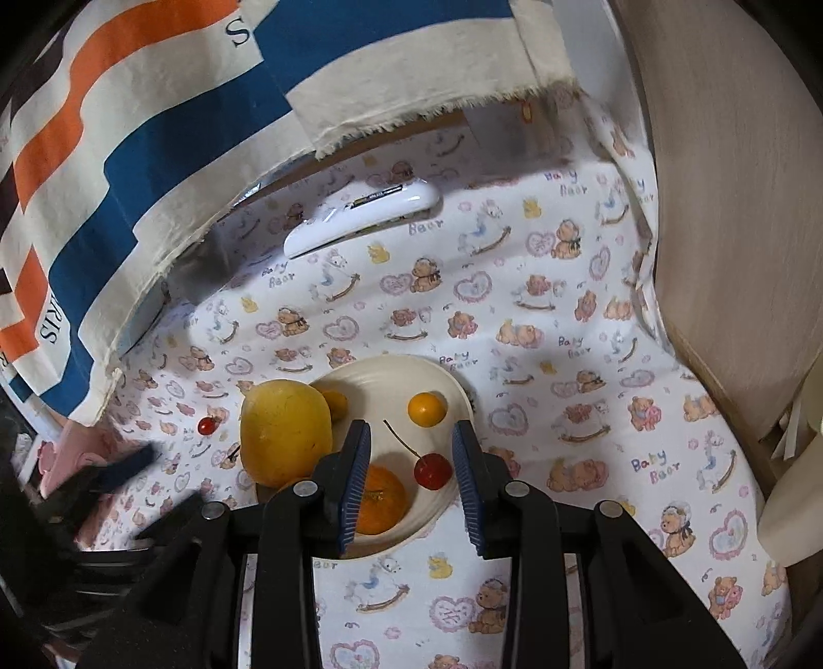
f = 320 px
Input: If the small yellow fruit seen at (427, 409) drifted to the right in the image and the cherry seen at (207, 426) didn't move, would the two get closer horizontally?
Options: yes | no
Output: no
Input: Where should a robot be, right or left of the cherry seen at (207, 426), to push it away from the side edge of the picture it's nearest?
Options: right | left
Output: left
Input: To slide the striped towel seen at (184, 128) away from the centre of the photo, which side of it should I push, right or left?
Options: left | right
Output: right
